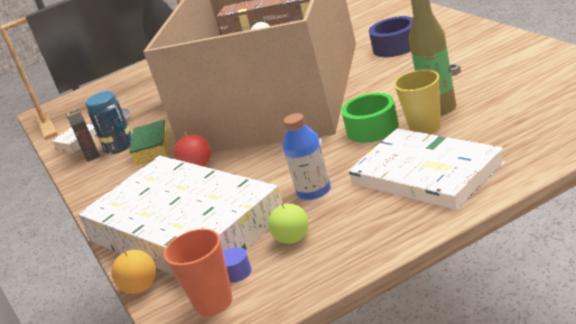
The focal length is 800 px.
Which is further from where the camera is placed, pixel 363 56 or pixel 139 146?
pixel 363 56

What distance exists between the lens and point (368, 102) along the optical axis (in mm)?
1440

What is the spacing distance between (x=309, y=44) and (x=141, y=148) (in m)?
0.397

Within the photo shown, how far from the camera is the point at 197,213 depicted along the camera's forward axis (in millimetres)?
1215

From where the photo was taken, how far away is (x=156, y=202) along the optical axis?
1277 mm

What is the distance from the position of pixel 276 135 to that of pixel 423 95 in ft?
0.949

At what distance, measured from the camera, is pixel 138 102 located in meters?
1.808

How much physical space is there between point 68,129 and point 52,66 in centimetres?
16.2

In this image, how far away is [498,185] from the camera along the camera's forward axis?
3.876ft

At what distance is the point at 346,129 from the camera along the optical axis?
1406mm

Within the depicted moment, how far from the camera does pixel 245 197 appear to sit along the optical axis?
1219mm

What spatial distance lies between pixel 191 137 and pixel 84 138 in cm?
27.3

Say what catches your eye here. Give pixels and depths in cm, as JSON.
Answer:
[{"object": "cup", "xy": [203, 272], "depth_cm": 104.2}, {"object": "bottle", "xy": [305, 159], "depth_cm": 123.8}, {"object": "book", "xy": [427, 167], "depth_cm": 122.2}, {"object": "cap", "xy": [237, 264], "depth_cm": 112.4}]

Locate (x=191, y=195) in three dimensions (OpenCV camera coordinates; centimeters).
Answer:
(-15.4, 5.3, 126.7)

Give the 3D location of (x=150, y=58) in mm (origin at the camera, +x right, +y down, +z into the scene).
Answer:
(-244, -183, 1419)

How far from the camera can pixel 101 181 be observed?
1.519 m
